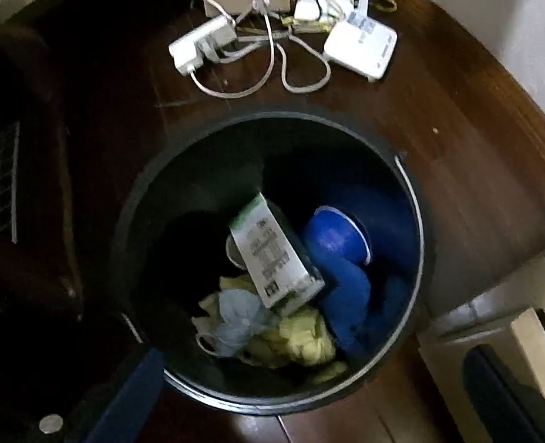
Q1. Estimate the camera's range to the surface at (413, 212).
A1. Roughly 240 mm

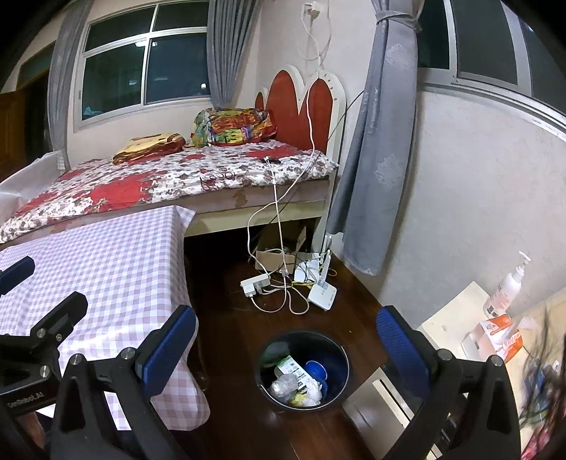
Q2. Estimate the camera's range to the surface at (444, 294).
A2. Roughly 560 mm

